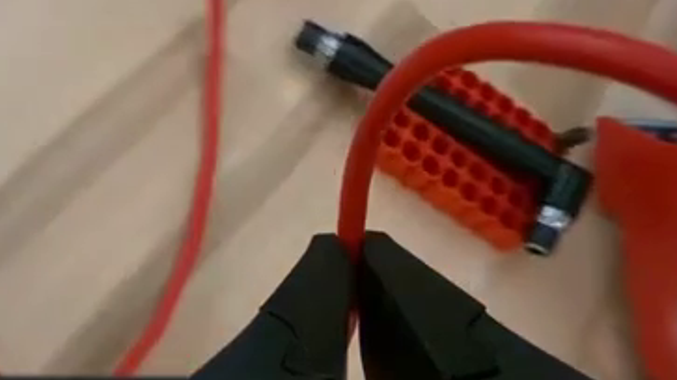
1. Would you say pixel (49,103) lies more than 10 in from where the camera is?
Nope.
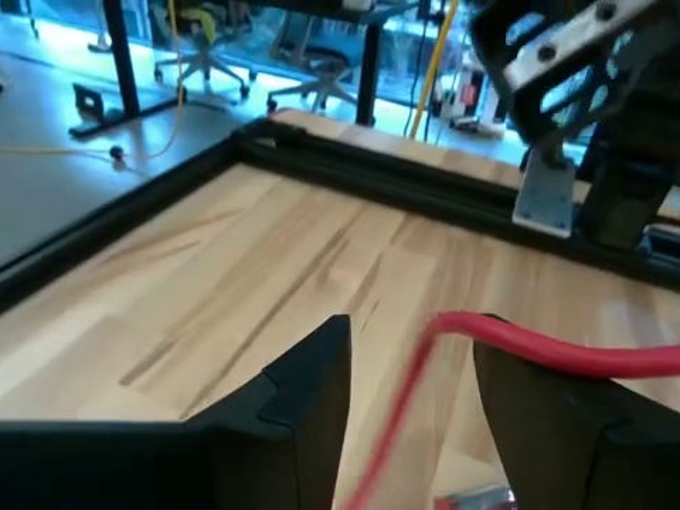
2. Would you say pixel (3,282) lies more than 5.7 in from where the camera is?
Yep.
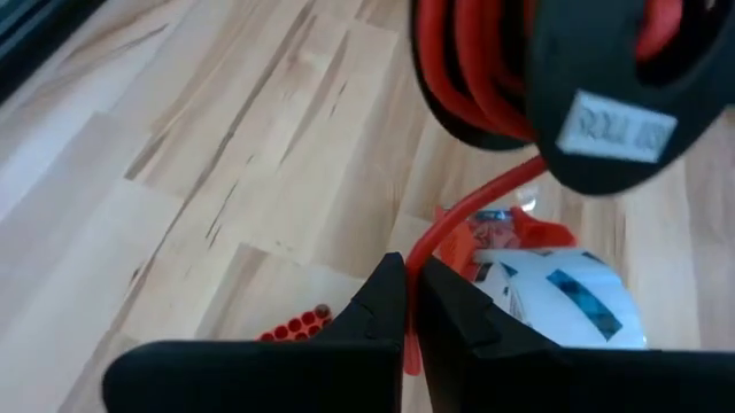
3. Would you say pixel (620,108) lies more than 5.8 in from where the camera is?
Nope.
